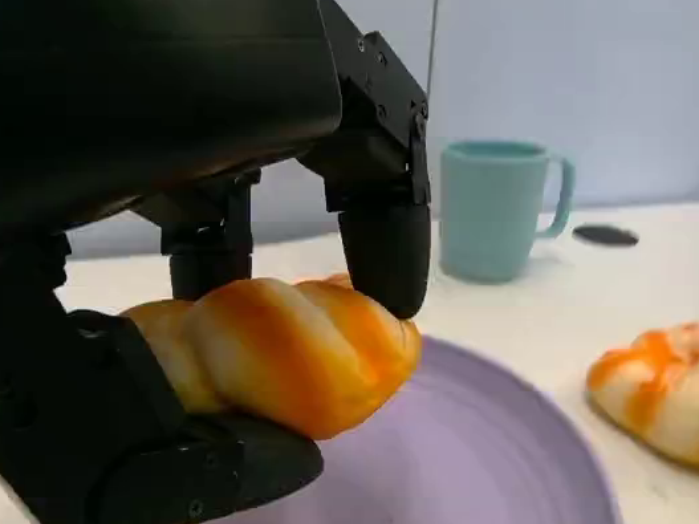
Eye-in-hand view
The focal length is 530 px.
[request] Checking: how far is the spot at <533, 163> from the plate at <488, 476>?
[reply] approximately 8.4 inches
[request] Checking: how far is the spot at <471, 223> from the spot at <474, 388>?
[reply] approximately 6.1 inches
[request] Checking: how far is the spot at <576, 369> from the spot at <377, 4>?
[reply] approximately 12.6 inches
[request] Checking: how far is the spot at <520, 235> from the spot at <641, 490>?
[reply] approximately 7.9 inches
[request] camera-to-spot at <520, 235> minus camera-to-spot at <474, 388>?
[reply] approximately 4.9 inches
[request] depth from camera for the spot at <533, 163>
[reply] approximately 13.7 inches
[request] What depth does the camera see the plate at <488, 476> at?
[reply] approximately 8.5 inches
